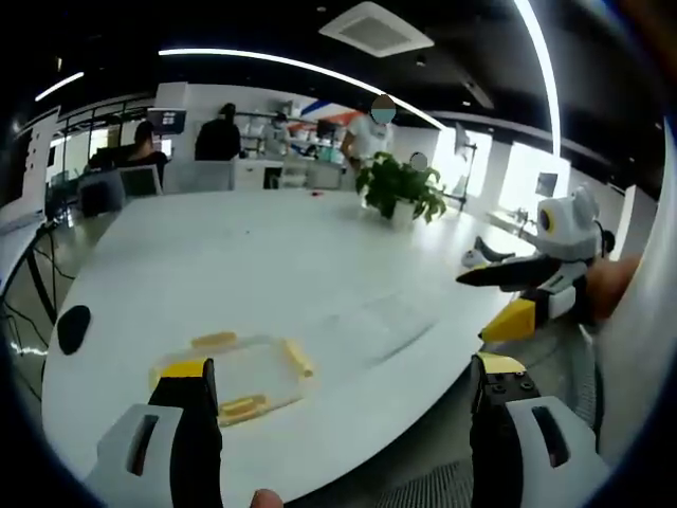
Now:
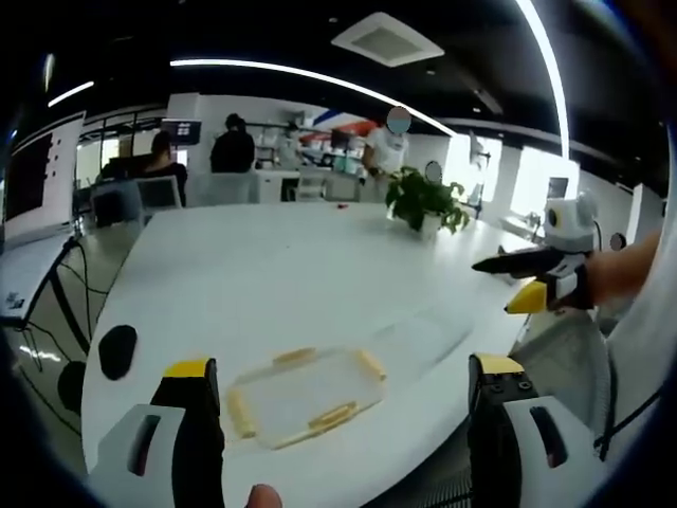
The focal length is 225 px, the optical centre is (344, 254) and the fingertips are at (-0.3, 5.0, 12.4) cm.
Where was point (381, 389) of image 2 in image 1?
[302, 386]
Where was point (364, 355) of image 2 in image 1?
[289, 346]
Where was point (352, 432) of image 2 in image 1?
[270, 427]
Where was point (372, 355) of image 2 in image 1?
[299, 347]
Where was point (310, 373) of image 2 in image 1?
[230, 359]
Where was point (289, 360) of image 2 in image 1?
[209, 343]
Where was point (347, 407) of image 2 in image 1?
[253, 401]
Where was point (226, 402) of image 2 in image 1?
[149, 380]
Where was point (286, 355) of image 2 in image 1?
[205, 337]
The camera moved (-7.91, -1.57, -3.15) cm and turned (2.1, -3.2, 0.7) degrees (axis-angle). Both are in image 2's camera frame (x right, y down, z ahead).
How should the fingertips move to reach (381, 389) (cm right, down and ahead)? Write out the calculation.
Match in image 1: (302, 386)
Lens distortion: too large to triangulate
Depth by eye ≈ 25.6 cm
Right of the camera ≈ 4.9 cm
Down from the camera ≈ 17.8 cm
Offset = (right, down, depth) - fingertips = (4.9, 17.8, 25.6) - (-0.3, 5.0, 12.4) = (5.2, 12.8, 13.2) cm
If I closed now, would that point be between the fingertips? no
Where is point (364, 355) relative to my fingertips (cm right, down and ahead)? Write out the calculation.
Match in image 1: (289, 346)
Lens distortion: too large to triangulate
Depth by eye ≈ 30.1 cm
Right of the camera ≈ 2.9 cm
Down from the camera ≈ 14.4 cm
Offset = (right, down, depth) - fingertips = (2.9, 14.4, 30.1) - (-0.3, 5.0, 12.4) = (3.2, 9.4, 17.7) cm
If I closed now, would that point be between the fingertips? no
